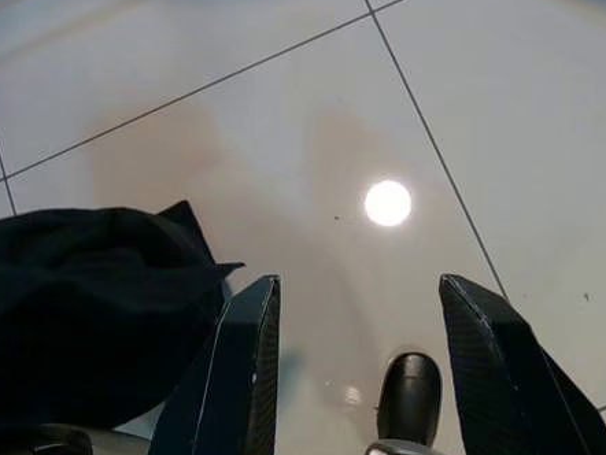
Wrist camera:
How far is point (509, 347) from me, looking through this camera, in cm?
8.3 centimetres
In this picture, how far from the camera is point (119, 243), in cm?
43.5 centimetres
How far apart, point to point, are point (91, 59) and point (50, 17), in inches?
4.3 inches
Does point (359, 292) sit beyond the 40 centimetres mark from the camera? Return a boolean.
true
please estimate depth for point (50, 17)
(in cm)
86.0 centimetres
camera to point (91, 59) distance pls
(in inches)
32.8 inches
